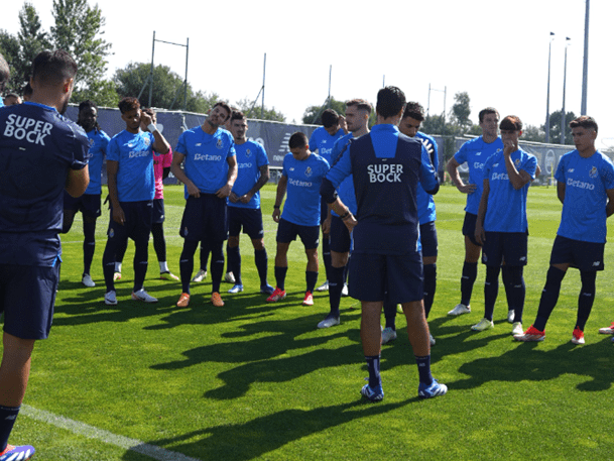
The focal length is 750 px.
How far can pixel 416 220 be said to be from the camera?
16.8 feet

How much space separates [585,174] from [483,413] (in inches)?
129

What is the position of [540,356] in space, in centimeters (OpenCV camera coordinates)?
(207, 111, 683)

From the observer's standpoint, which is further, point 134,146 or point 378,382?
point 134,146

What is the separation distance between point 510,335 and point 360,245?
316 centimetres

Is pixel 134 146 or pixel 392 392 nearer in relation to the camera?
pixel 392 392

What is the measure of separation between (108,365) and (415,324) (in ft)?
7.95

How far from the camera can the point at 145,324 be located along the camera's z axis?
24.3ft

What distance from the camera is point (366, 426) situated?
186 inches

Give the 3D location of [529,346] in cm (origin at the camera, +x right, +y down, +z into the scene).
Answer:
(208, 108, 720)

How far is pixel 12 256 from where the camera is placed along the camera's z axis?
3.59 m

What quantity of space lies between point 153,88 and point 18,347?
75899 mm

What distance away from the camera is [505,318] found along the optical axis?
8563 mm

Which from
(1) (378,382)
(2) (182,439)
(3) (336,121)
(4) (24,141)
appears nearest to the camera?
(4) (24,141)

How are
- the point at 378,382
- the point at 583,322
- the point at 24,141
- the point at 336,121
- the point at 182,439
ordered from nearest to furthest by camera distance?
the point at 24,141
the point at 182,439
the point at 378,382
the point at 583,322
the point at 336,121

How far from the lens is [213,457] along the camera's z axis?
410 cm

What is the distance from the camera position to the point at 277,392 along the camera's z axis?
5.35 m

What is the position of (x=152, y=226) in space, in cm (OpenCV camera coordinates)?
(-183, -5, 882)

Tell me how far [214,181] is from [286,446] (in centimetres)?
448

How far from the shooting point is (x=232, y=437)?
4409 millimetres

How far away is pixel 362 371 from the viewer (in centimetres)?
602

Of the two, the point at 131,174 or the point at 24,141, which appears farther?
the point at 131,174

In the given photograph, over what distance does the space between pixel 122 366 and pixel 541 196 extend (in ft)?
116
